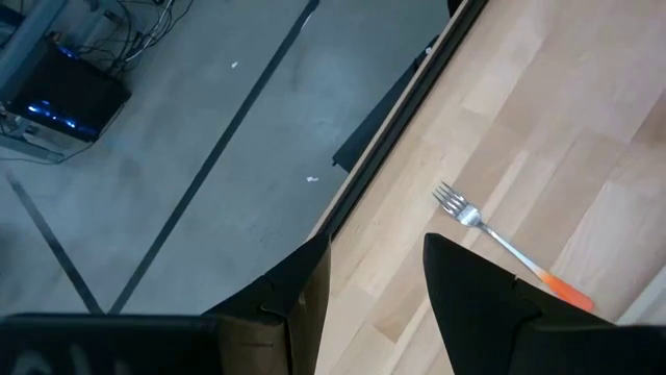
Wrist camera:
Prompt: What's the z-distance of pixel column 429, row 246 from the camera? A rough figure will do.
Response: 0.1 meters

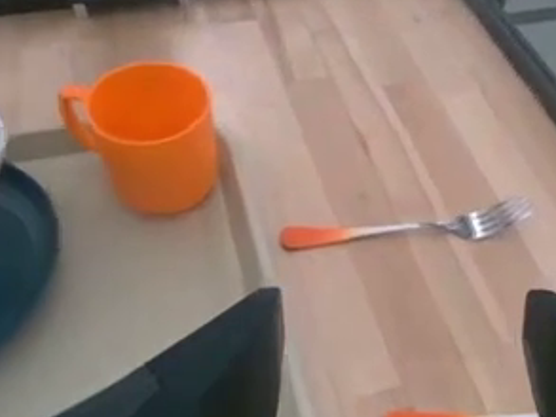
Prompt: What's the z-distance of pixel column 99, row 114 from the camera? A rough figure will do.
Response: 0.5 meters

